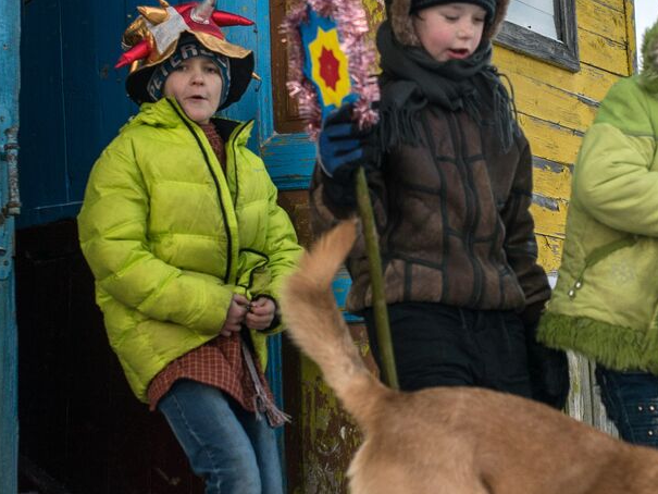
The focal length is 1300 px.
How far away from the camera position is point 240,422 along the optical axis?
4.17 metres

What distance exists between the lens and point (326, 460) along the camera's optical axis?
4679 millimetres

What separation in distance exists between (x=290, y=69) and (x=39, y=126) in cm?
259

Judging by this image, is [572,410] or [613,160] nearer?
[613,160]

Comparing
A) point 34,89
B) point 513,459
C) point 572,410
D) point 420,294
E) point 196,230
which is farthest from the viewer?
point 34,89

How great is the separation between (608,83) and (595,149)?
3270 millimetres

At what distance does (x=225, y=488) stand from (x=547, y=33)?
341 cm

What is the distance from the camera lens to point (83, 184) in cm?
574

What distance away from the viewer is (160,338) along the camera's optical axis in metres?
3.98

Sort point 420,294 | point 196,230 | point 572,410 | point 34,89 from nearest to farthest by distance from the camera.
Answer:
point 420,294, point 196,230, point 572,410, point 34,89

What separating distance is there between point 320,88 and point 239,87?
0.79 m

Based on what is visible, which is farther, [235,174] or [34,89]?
[34,89]

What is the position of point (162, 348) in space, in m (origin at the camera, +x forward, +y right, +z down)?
(3.96, -0.51, 0.31)

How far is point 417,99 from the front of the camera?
3.61 meters

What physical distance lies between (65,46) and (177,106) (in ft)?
6.27

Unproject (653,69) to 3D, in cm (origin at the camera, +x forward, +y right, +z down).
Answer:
(380, 94, -51)

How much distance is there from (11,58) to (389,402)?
7.02 ft

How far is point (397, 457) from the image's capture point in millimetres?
2923

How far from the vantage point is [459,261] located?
3568 mm

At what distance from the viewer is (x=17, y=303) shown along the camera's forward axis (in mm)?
5934

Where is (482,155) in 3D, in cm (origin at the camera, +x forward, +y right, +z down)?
(372, 44, -26)

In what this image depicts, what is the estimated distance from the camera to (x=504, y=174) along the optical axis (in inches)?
149

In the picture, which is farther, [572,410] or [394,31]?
[572,410]
